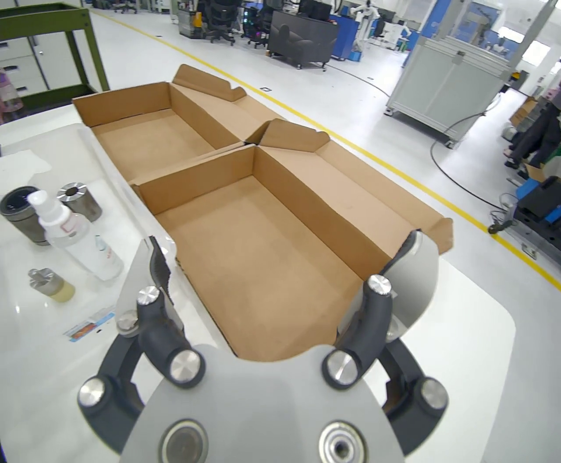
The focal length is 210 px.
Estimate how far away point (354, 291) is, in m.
0.312
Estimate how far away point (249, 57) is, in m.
3.253
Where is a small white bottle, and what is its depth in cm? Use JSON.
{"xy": [69, 232], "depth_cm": 19.7}
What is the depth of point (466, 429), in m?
0.218
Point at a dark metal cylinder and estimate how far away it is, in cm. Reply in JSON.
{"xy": [75, 195], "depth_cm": 28.6}
